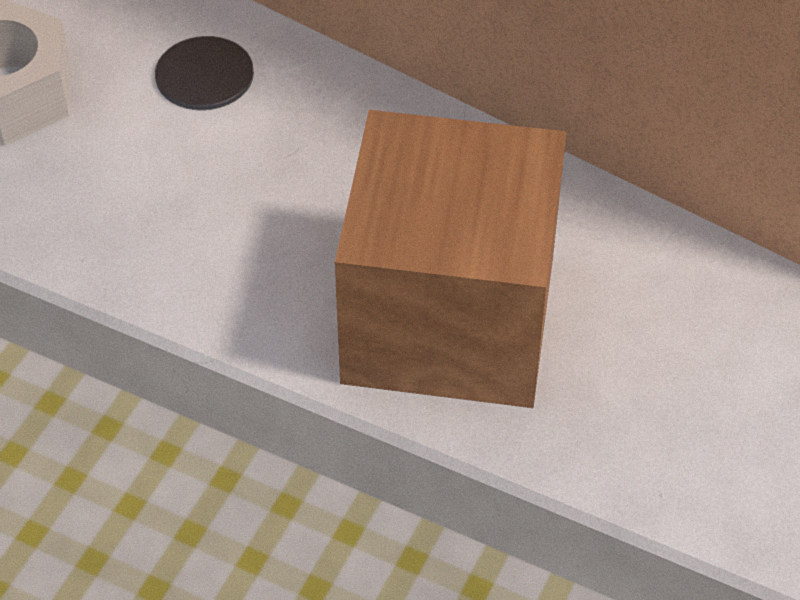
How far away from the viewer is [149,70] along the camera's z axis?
0.482 m

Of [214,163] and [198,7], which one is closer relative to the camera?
[214,163]

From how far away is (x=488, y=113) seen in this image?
47.2 cm

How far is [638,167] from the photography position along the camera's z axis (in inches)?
17.81

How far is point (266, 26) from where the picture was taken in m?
0.493

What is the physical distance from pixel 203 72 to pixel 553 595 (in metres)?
1.032

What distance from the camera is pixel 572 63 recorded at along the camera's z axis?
440 mm

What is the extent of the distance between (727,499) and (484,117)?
12.6 centimetres

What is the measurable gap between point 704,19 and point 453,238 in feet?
0.251

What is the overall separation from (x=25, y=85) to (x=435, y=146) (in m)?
0.115

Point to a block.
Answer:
(448, 257)

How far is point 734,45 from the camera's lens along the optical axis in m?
0.405

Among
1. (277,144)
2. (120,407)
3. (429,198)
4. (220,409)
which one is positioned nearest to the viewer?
(429,198)

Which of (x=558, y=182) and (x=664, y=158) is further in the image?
(x=664, y=158)

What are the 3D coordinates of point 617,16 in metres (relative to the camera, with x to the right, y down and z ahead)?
(0.050, -0.065, 0.420)

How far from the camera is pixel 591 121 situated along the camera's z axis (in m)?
0.451

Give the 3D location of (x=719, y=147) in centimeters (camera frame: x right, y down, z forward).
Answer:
(7.6, -3.6, 43.0)

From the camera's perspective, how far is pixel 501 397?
1.361 feet
